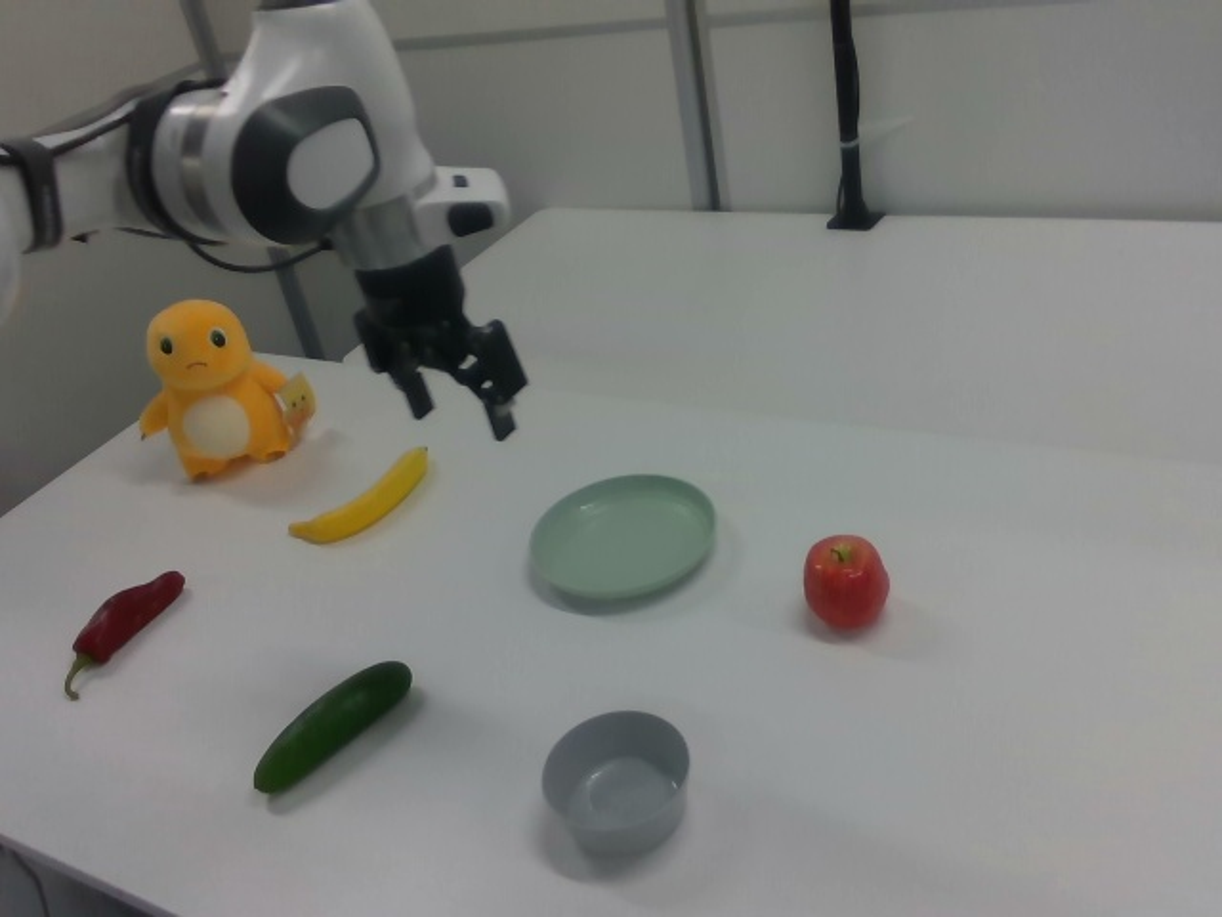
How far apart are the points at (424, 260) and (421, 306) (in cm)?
3.3
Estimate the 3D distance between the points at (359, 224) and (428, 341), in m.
0.117
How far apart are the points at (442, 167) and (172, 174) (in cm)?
20.6
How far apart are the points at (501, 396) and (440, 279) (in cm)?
9.8
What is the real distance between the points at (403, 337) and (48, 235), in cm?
27.1
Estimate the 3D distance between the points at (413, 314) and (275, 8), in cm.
22.5
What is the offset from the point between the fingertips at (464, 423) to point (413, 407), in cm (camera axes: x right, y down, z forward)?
-4.4, -1.3, 1.0
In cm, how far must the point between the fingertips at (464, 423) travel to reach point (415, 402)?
4.8
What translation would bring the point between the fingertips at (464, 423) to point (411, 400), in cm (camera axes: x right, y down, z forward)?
-4.5, -1.9, 0.7
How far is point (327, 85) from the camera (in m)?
0.731
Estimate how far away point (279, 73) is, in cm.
71.3
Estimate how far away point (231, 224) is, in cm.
71.5
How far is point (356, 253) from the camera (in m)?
0.818
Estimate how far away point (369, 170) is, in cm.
74.9
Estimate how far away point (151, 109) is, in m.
0.741
